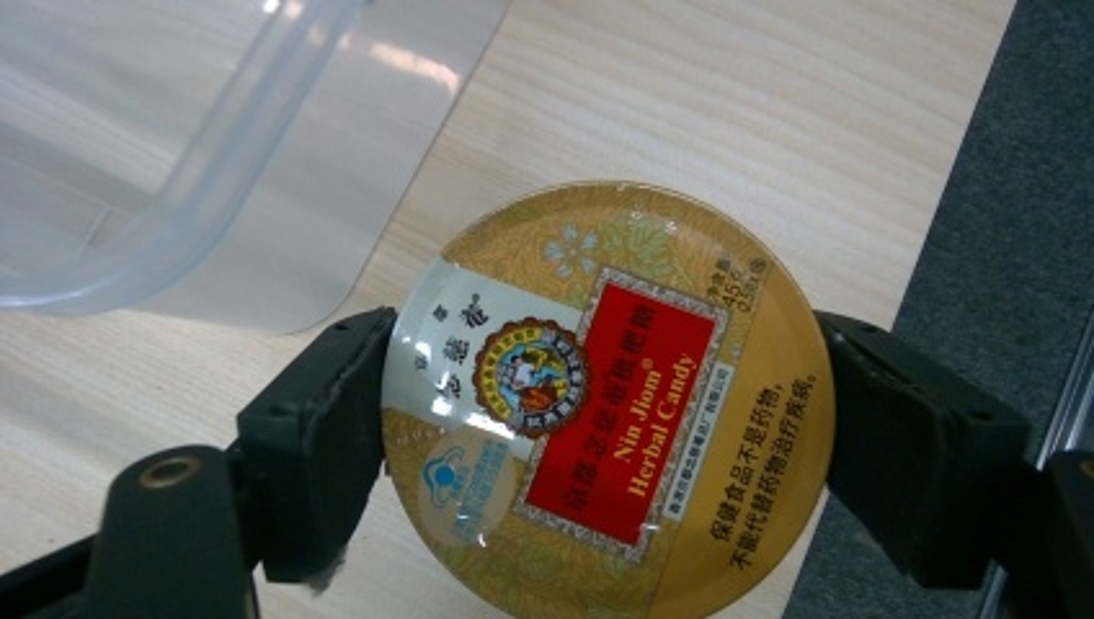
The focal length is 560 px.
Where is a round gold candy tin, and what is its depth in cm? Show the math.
Location: (610, 403)
Edge pixels: (385, 401), (832, 401)
Apparent size = 832 - 385 = 447 px
True size ~ 6.6 cm
Depth = focal length * true size / apparent size = 560 * 6.6 / 447 = 8.3 cm
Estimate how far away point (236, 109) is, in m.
0.21
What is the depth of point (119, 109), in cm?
20.9
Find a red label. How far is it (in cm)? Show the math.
Location: (648, 339)
Edge pixels: (580, 523), (662, 303)
Apparent size = sqrt((662 - 580)**2 + (523 - 303)**2) = 235 px
True size ~ 3.4 cm
Depth = focal length * true size / apparent size = 560 * 3.4 / 235 = 8.1 cm
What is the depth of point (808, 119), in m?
0.21
